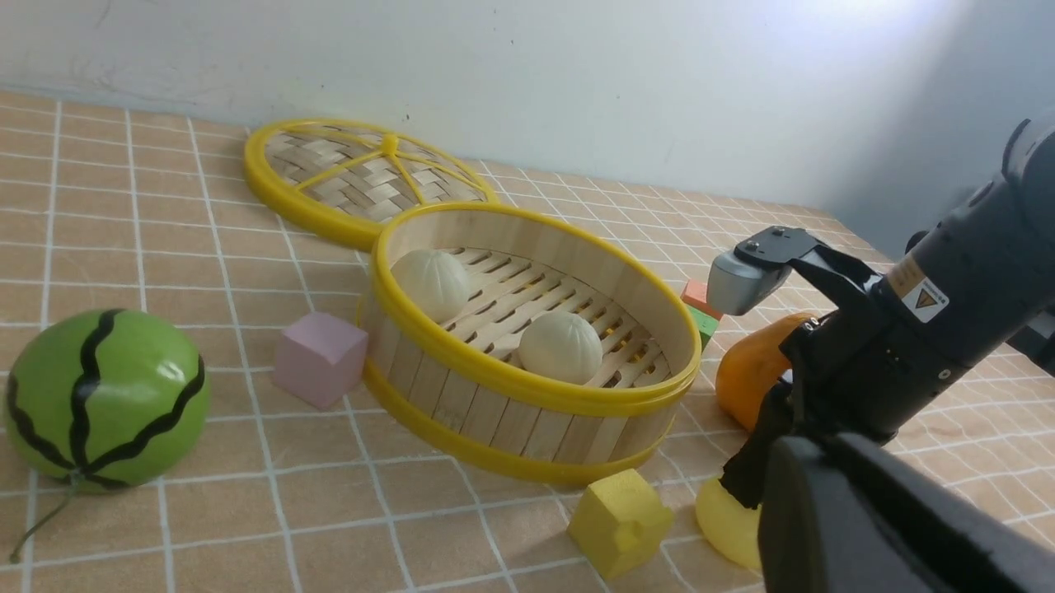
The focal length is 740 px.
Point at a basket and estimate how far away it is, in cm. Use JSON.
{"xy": [532, 427], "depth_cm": 40.2}
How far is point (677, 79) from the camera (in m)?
0.898
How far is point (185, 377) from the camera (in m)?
0.315
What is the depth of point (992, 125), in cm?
120.2
